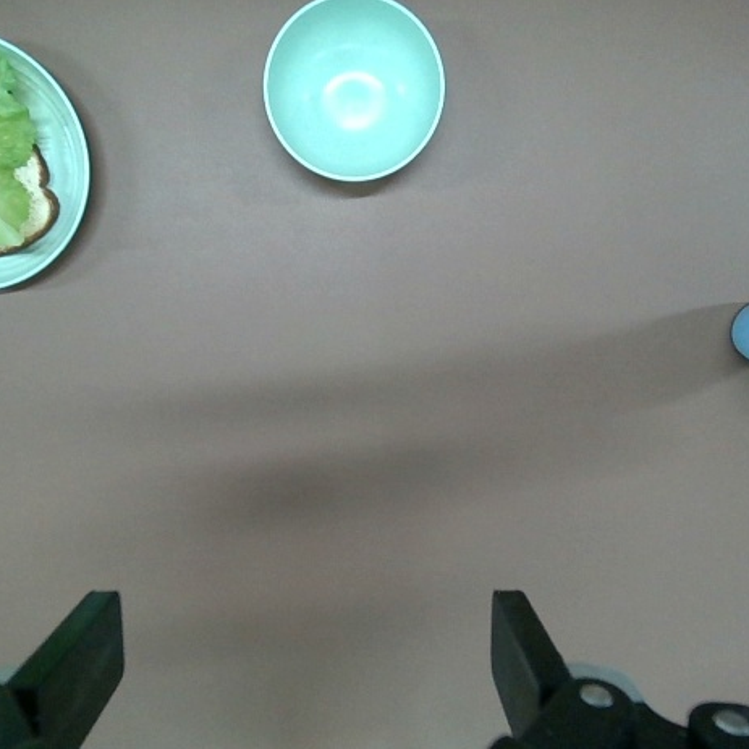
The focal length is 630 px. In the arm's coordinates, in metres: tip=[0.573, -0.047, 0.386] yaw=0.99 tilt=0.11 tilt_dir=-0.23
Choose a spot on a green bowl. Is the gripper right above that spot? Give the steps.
Green bowl: at (356, 88)
Going straight down, the gripper lands at: (319, 353)
Error right in the image ≈ 0.036 m
Error up in the image ≈ 0.217 m
Image right, in the arm's axes = (cos(yaw), sin(yaw)) = (cos(0.99), sin(0.99)) = (0.549, 0.836)
Image up, in the arm's axes = (-sin(yaw), cos(yaw)) = (-0.836, 0.549)
Move = error right × image right + error up × image up = 0.036 × (0.549, 0.836) + 0.217 × (-0.836, 0.549) = (-0.162, 0.149) m
New position = tip + move = (0.573, -0.047) + (-0.162, 0.149) = (0.411, 0.102) m
Length of the move = √((-0.162)² + 0.149²) = 0.220 m
Lined up (within 0.02 m)? 0.220 ≥ 0.02, so no
